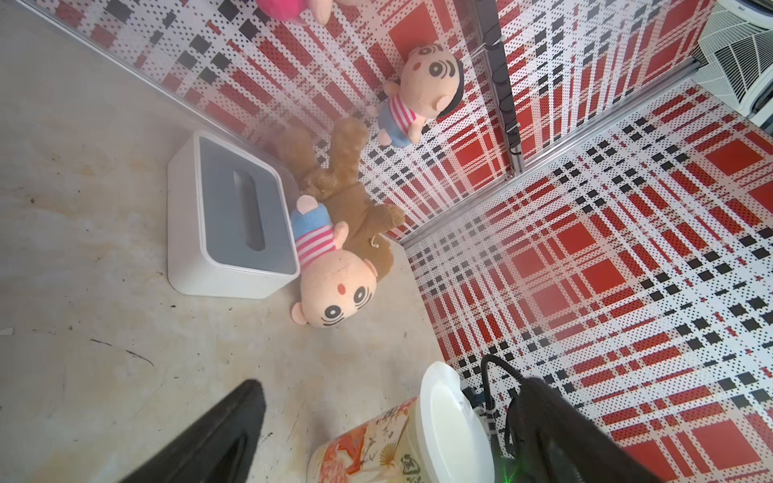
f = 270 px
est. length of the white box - 7.5 inches
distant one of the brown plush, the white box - the brown plush
